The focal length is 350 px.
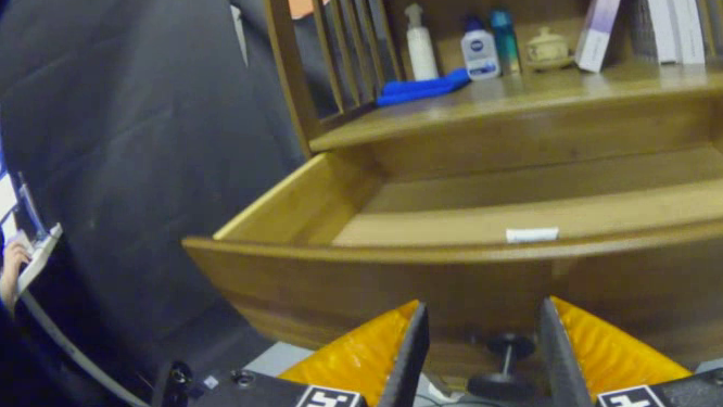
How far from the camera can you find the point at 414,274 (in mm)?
164

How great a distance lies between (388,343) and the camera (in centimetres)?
12.2

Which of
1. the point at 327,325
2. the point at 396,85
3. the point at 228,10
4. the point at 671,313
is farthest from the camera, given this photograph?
the point at 228,10

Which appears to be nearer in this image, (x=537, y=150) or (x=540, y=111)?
(x=540, y=111)

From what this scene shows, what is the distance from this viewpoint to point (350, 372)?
104 millimetres

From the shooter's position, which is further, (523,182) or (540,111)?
(523,182)

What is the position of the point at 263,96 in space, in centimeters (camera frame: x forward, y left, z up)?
(122.0, 39.6, 42.8)

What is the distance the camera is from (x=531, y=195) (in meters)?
0.37

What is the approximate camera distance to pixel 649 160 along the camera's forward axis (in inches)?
12.52

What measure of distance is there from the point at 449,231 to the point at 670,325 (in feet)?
0.86

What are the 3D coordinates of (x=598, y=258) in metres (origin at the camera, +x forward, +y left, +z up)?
(0.114, -0.091, -0.028)

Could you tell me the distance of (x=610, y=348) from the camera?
0.282 feet

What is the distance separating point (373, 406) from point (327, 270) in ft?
0.38

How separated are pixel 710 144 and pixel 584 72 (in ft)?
0.73

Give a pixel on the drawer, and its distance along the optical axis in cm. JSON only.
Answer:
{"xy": [569, 276], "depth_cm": 12.5}

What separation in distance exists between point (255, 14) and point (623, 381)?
138.6 cm

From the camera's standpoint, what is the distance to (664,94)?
0.21 m

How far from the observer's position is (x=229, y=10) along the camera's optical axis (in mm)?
1052
